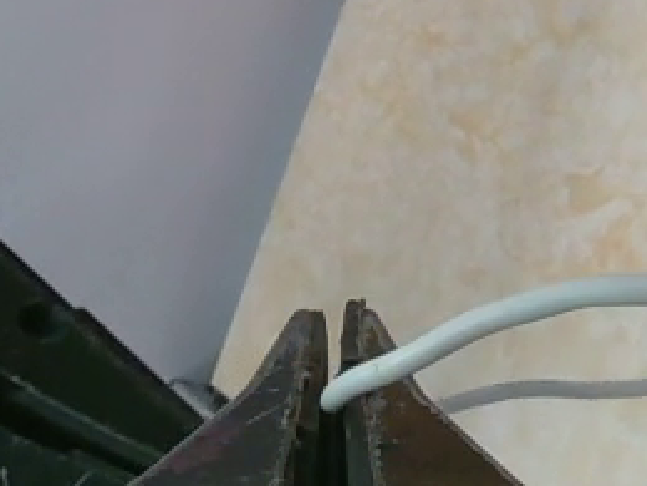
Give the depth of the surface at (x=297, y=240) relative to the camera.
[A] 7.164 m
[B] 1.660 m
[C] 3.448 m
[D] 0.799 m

D

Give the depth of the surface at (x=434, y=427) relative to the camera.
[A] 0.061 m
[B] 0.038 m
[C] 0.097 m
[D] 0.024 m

C

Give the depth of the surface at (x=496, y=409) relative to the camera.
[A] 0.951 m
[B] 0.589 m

B

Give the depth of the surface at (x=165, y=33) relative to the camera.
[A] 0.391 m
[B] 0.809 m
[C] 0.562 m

B

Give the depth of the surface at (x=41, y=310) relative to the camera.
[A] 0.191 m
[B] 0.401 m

A

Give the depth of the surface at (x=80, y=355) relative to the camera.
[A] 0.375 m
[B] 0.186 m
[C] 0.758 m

B

